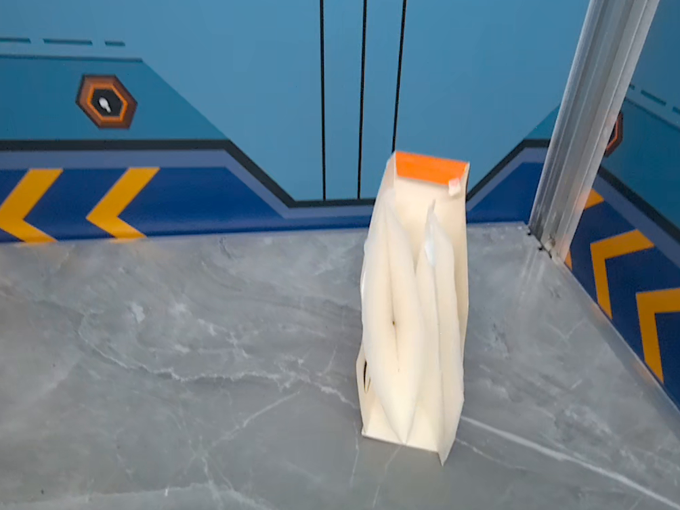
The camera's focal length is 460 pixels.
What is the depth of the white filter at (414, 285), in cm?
28.4
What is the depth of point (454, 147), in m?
0.493
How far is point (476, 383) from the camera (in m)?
0.339
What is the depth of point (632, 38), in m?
0.418
